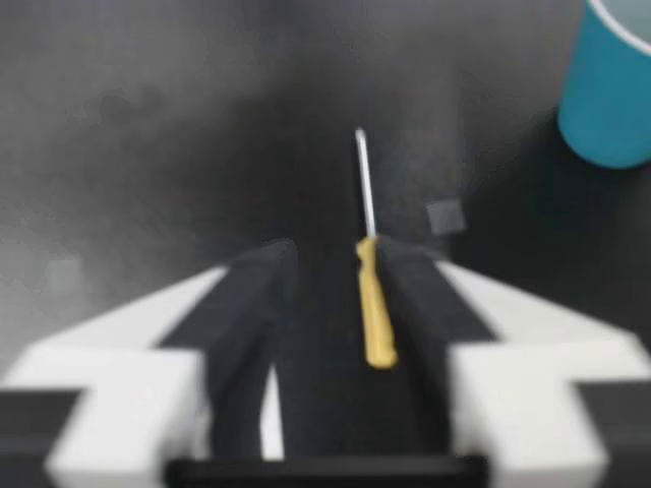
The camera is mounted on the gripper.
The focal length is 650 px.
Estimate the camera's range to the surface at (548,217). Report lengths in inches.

~14.2 in

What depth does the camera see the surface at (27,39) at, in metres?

~0.420 m

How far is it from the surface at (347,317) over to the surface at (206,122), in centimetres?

~14.8 cm

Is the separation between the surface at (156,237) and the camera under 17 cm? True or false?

false

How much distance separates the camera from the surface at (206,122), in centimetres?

~39.1 cm

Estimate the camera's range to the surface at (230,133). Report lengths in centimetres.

~38.8 cm

